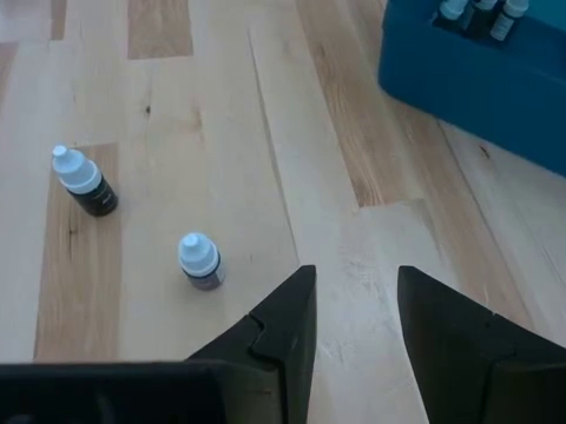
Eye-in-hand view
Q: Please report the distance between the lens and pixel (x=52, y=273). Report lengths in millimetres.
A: 212 millimetres.
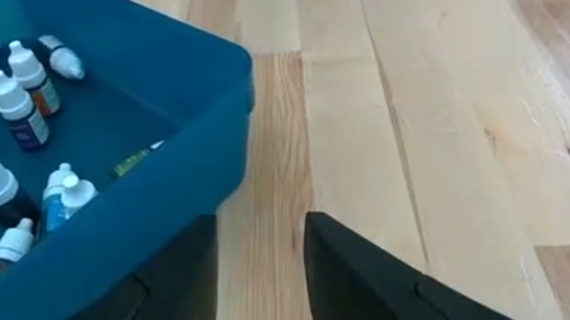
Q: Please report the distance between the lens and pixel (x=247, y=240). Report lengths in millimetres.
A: 226 millimetres.
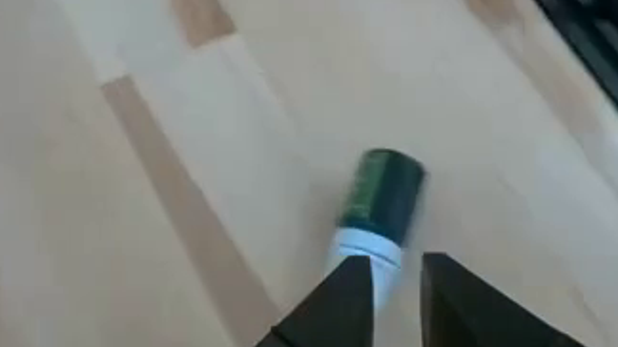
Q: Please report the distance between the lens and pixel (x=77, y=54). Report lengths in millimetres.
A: 184 millimetres.
